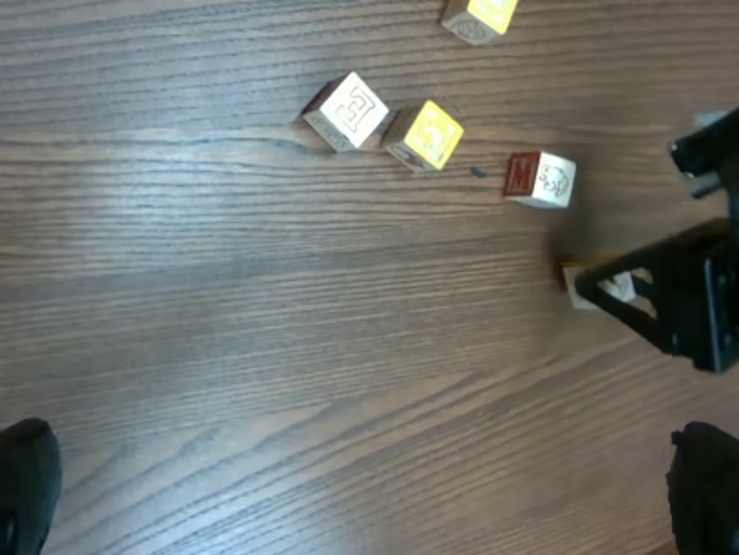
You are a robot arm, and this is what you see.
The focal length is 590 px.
<question>I'm about to grab the small wooden block at x=422, y=135. How wide is it? Reply in plain English.</question>
<answer>Approximately 3.9 centimeters.</answer>
<question>Give the depth of the small wooden block at x=422, y=135 relative to the camera. Reply in plain English.</question>
<answer>The small wooden block at x=422, y=135 sits about 33.5 centimeters away.</answer>
